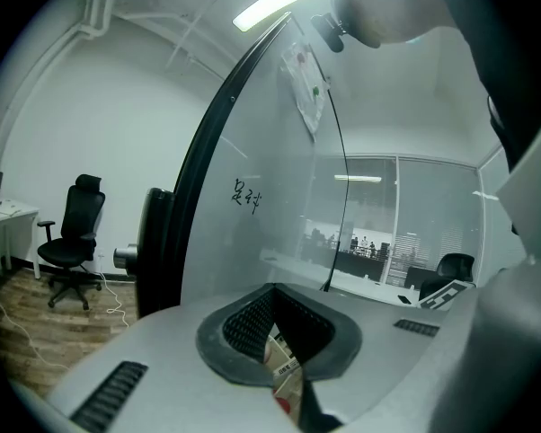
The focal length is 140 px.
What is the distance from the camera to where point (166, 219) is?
84 mm

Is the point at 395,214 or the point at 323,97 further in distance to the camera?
the point at 395,214

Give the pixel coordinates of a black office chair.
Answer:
[75,240]

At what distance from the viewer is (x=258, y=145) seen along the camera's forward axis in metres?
0.160

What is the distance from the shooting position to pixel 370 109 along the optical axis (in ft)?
5.107

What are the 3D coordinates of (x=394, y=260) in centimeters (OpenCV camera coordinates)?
(145.0, 51.0, 119.8)

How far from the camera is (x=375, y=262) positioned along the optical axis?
133.0cm

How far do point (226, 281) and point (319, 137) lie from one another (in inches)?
16.10

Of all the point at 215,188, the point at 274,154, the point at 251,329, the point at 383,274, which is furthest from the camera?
the point at 383,274

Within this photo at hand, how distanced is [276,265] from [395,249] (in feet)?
5.816

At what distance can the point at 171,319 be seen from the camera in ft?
0.168

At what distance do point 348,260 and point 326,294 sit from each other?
5.905 ft

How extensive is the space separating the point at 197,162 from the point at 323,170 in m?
0.406

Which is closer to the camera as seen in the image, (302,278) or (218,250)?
(218,250)

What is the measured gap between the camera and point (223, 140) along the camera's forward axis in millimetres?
119

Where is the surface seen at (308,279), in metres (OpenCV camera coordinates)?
(0.142, 0.238, 0.467)

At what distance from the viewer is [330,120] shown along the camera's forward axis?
0.432 metres

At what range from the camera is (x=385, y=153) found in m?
1.411
